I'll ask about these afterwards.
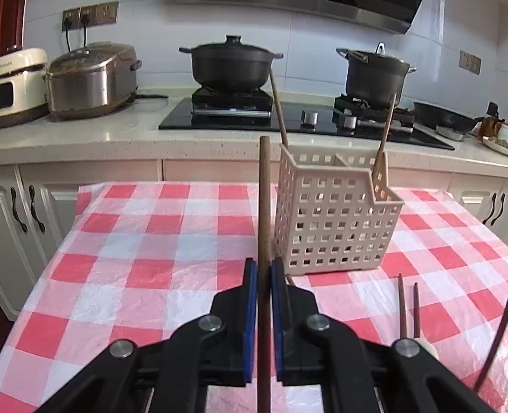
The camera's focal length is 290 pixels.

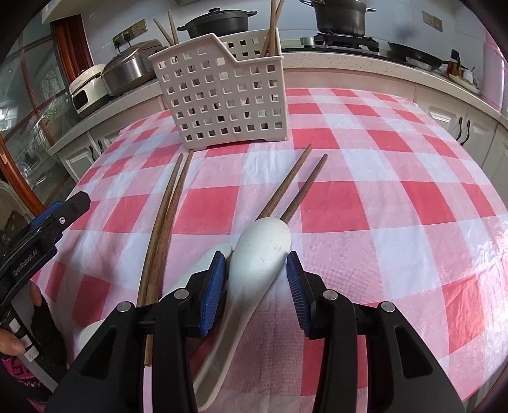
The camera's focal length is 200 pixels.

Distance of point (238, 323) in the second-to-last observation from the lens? 0.079 metres
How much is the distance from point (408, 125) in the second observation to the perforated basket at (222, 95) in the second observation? 0.306 metres
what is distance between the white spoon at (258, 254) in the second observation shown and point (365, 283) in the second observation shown 0.075 metres
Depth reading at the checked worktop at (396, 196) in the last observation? 0.149 metres
